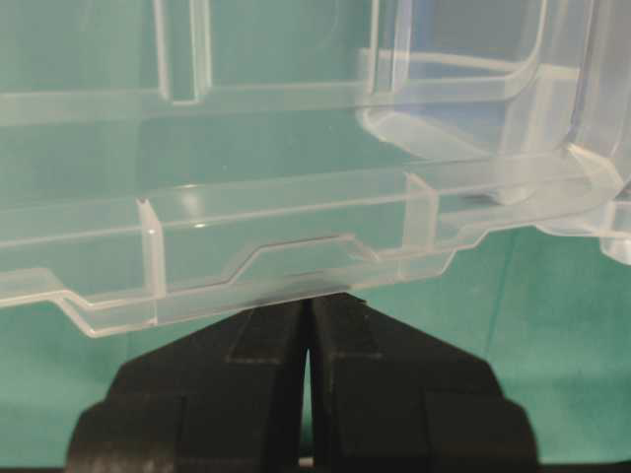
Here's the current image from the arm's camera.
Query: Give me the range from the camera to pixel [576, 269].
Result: Approximately 0.434 m
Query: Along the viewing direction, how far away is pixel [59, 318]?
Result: Approximately 0.359 m
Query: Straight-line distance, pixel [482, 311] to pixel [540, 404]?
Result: Approximately 0.098 m
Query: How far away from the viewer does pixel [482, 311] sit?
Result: Approximately 0.424 m
